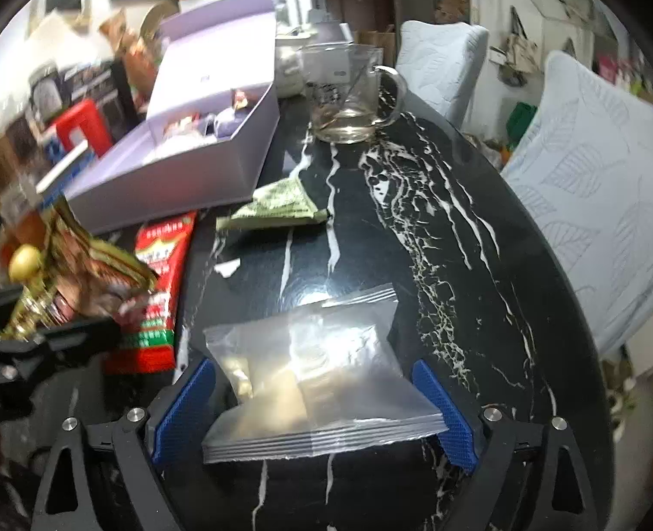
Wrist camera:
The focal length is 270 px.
What's the camera depth reading for the spot at (389, 387)? A rough figure will do. -> about 4 in
Along the camera's optical axis, how much farther is the spot at (188, 248) than the spot at (367, 360)? A rough figure will do. -> about 3 in
The spot at (165, 423) or the spot at (279, 193): which one is farther away from the camera? -> the spot at (279, 193)
What's the depth of the spot at (444, 421) in this frame? A rough figure will do. -> about 3 in
Is it more than 5 in from the camera to the spot at (157, 98)? (Y/N) -> Y
For the log: distance between the spot at (188, 248) and the spot at (157, 98)? A rough figure will do. -> about 14 in
Please give distance of the spot at (389, 387) from the spot at (444, 421). A rough figure will do. -> about 1 in
